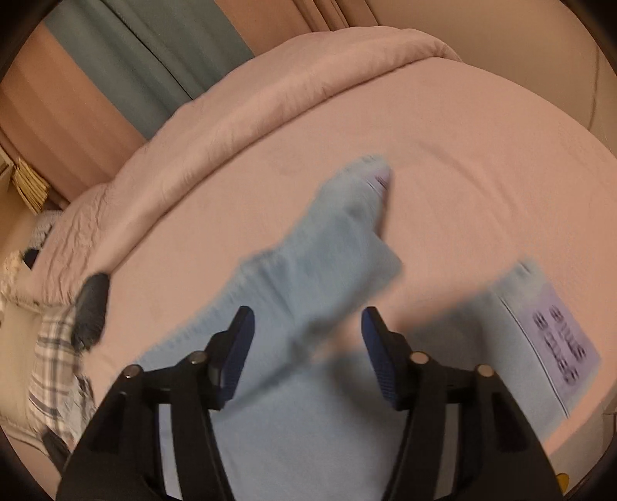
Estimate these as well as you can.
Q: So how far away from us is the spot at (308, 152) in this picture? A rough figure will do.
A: ~354 millimeters
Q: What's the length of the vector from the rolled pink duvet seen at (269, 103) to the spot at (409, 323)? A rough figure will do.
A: ~463 millimeters
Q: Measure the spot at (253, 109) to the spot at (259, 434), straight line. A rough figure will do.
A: ~534 millimeters
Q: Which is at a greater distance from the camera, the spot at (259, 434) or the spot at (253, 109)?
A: The spot at (253, 109)
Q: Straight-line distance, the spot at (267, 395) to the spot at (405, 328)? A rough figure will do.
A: ~135 millimeters
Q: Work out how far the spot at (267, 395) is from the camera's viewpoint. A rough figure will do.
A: ~185 millimeters
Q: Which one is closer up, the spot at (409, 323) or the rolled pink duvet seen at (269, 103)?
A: The spot at (409, 323)
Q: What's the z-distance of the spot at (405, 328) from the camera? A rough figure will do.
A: ~169 millimeters
